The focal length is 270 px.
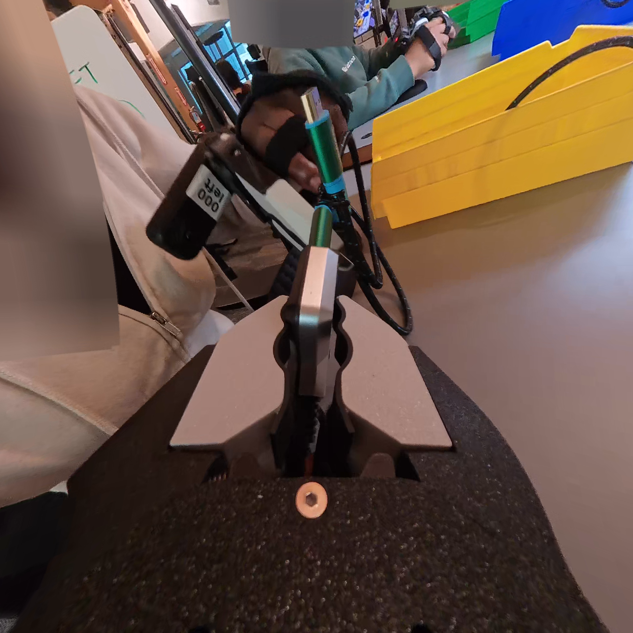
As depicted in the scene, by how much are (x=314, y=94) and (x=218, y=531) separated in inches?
5.83

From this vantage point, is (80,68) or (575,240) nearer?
(575,240)

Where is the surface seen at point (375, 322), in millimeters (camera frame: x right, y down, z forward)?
(24, 2, 107)

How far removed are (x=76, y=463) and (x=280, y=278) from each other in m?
0.28

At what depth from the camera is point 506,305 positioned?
0.785ft

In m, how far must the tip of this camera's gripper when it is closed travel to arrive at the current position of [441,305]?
0.18

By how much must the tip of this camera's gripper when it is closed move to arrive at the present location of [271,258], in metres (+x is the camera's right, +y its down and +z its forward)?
(-0.353, -0.452, 1.967)

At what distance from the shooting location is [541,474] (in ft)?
0.51

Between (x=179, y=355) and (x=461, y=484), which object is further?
(x=179, y=355)

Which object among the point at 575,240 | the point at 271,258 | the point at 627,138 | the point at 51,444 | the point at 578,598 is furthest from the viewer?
the point at 271,258

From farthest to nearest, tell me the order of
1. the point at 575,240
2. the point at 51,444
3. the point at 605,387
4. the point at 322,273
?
1. the point at 575,240
2. the point at 51,444
3. the point at 605,387
4. the point at 322,273

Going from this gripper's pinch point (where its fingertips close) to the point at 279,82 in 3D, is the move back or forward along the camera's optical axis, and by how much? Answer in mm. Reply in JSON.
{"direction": "forward", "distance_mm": 37}

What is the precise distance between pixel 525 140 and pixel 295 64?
698 mm

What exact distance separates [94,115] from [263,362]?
1.256 feet

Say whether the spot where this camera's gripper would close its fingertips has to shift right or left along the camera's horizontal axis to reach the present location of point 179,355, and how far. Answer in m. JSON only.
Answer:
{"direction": "left", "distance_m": 0.143}

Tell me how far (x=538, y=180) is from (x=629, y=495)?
329 mm

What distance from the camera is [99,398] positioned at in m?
0.21

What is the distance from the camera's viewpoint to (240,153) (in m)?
0.17

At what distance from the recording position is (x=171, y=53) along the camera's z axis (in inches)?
166.94

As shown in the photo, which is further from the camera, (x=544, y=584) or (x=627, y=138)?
(x=627, y=138)

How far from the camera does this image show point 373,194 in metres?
0.35

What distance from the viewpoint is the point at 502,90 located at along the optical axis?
15.82 inches

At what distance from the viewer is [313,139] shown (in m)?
0.12

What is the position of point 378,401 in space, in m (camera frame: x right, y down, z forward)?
(0.017, 0.024, 0.075)

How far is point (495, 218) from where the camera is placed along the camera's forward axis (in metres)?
0.32

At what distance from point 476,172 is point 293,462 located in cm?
37.2

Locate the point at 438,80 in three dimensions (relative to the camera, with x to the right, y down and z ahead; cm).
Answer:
(34.4, -66.7, 75.1)
